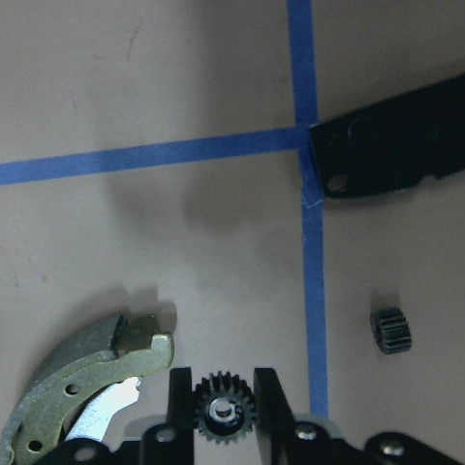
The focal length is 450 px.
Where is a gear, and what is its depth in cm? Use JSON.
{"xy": [225, 416], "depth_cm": 12.4}
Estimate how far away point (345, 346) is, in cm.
23.5
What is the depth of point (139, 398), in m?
0.246
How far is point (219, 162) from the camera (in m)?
0.204
